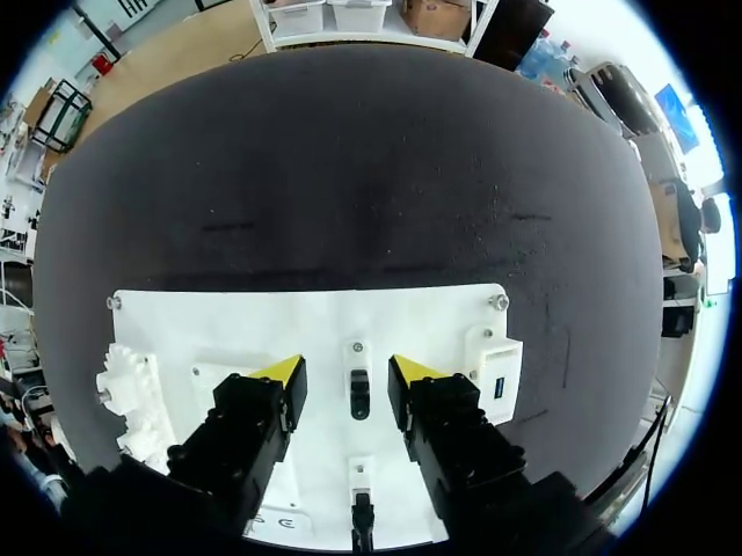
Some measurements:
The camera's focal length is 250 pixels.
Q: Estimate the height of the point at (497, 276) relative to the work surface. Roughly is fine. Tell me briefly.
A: Its height is 0 cm.
